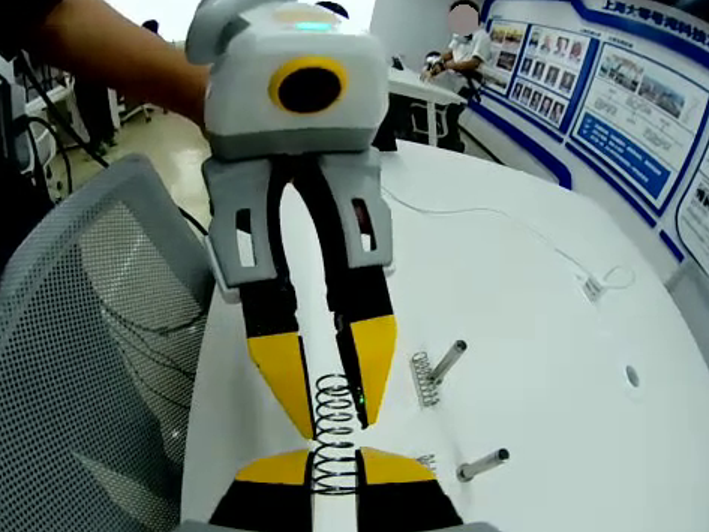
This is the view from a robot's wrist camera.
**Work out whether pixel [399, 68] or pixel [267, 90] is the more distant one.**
pixel [399, 68]

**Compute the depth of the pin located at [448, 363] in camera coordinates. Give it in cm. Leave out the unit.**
25.7

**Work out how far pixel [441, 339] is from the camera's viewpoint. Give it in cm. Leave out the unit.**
32.1

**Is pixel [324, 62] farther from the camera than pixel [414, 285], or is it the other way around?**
pixel [414, 285]

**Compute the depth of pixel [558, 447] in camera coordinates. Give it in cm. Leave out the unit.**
24.0

